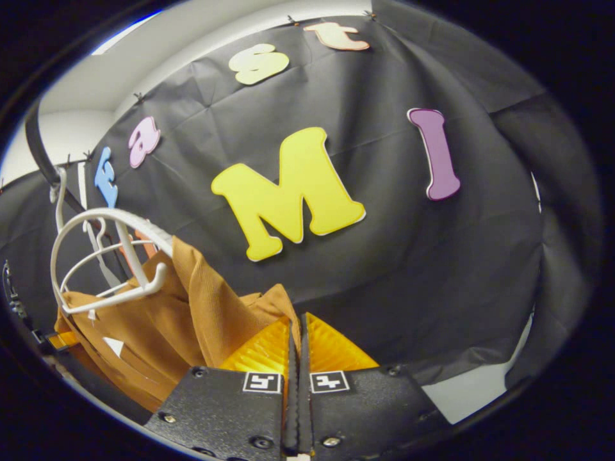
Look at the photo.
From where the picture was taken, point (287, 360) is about 8.1 cm away.
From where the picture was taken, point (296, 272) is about 56.3 cm away.
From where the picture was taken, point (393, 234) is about 50.7 cm away.
